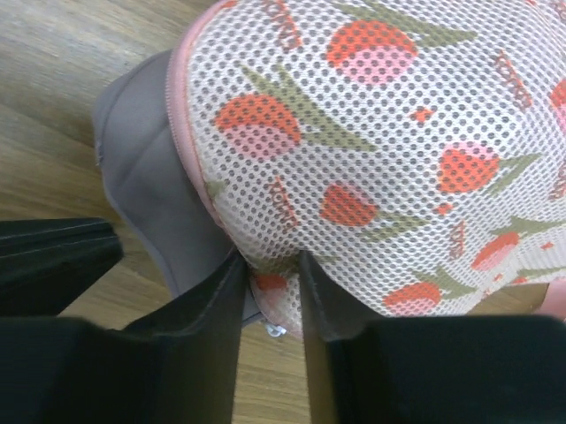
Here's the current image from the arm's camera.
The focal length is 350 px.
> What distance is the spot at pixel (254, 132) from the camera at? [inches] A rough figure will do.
approximately 5 inches
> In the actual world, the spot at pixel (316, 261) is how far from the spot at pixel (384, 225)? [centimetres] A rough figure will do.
approximately 3 centimetres
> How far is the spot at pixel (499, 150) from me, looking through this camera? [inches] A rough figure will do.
approximately 5 inches
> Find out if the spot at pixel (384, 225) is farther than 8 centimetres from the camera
yes
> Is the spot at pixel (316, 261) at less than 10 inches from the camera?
yes
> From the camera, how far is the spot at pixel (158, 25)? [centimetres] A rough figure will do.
approximately 15 centimetres
